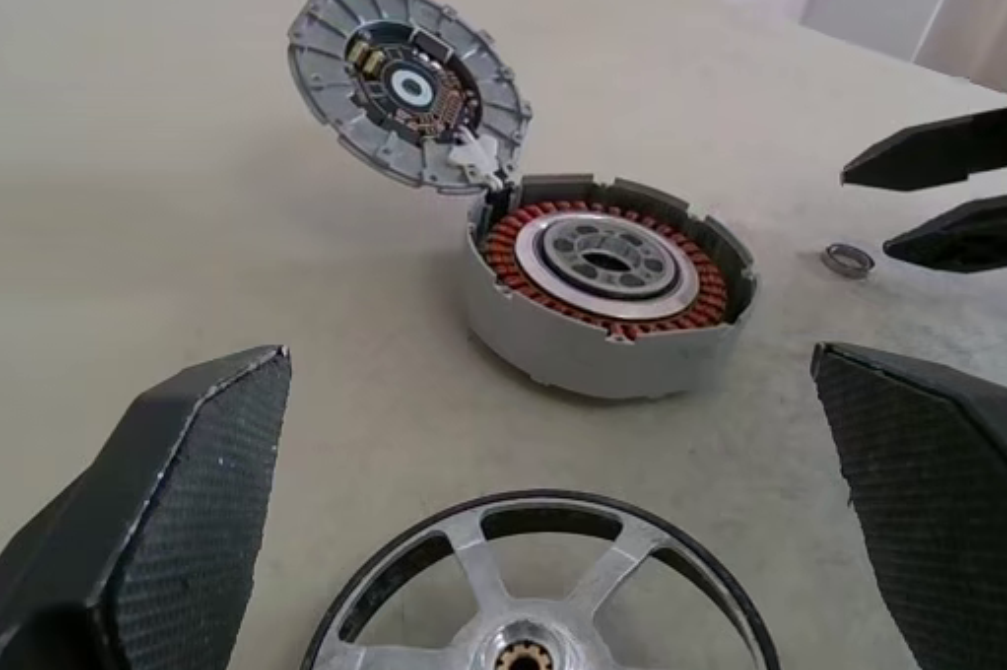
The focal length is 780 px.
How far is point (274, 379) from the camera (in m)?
0.10
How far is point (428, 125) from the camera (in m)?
0.27
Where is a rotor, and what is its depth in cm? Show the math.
Pixel: (540, 661)
Edges: (318, 630), (765, 630)
Apparent size = 765 - 318 = 447 px
True size ≈ 8.4 cm
Depth = focal length * true size / apparent size = 780 * 8.4 / 447 = 14.7 cm
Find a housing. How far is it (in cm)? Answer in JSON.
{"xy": [609, 280], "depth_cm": 24.0}
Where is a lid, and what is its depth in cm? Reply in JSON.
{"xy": [404, 79], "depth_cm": 27.2}
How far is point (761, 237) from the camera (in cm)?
32.4
